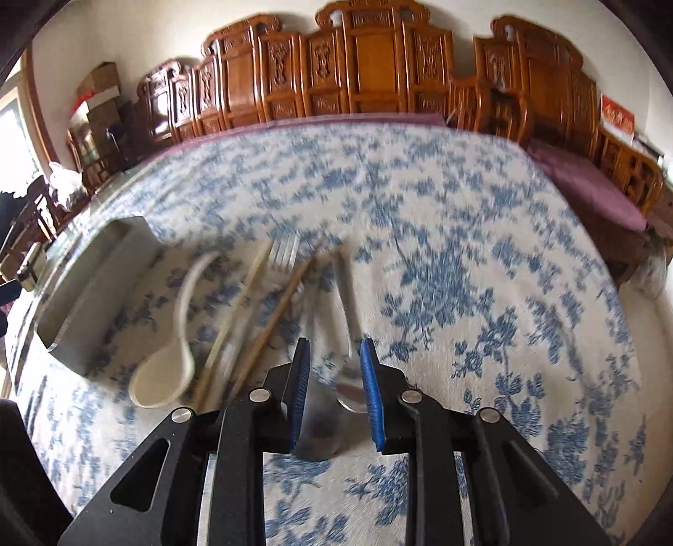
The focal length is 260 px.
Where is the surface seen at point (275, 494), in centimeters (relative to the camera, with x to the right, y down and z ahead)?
(-3.4, 12.3, 11.1)

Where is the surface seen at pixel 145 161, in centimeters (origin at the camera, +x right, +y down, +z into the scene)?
(-123.5, -79.6, 121.1)

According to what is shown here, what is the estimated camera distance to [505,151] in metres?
0.381

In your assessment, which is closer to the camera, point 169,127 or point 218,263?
point 218,263

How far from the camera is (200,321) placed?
0.200m

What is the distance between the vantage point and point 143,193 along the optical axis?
1.501ft

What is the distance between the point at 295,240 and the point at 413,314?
0.444 feet

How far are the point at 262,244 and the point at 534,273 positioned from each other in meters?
0.272

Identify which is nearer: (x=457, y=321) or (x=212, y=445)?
(x=212, y=445)

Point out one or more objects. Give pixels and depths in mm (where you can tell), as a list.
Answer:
- white spoon (168, 365): 162 mm
- metal spoon (349, 387): 153 mm
- tray (84, 294)

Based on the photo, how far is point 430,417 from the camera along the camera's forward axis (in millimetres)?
67

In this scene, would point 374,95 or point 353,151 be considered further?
point 374,95

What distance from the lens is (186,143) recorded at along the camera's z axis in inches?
47.28

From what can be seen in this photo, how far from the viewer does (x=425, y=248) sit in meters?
0.225

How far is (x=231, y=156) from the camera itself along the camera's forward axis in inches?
18.71

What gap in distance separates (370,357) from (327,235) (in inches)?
6.57

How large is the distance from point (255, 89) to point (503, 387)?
57.98 inches

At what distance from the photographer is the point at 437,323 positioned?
17.5cm
